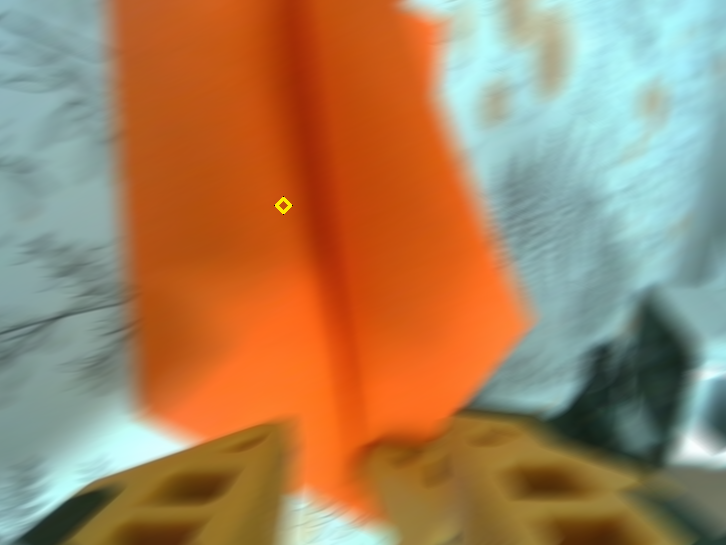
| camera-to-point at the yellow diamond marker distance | 116 millimeters |
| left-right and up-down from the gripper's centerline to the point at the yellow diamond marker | left 22 millimeters and up 38 millimeters |
